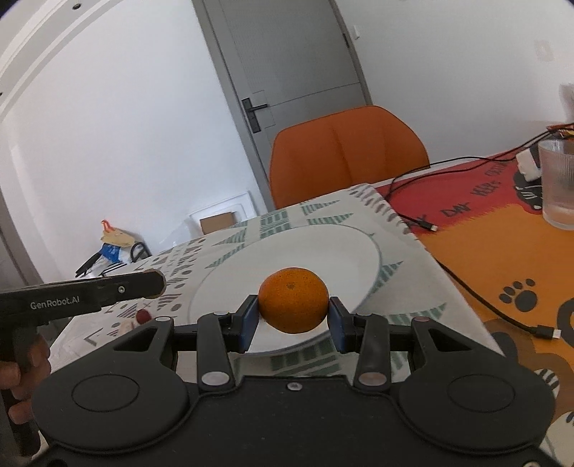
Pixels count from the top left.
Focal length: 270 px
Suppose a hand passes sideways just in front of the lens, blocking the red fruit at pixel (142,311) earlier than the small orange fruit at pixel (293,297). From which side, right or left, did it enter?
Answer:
left
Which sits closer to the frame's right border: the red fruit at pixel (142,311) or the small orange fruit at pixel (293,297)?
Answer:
the small orange fruit
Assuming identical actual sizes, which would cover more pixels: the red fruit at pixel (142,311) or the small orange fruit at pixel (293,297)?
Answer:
the small orange fruit
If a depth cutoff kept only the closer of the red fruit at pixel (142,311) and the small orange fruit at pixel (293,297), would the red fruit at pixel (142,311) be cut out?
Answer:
yes
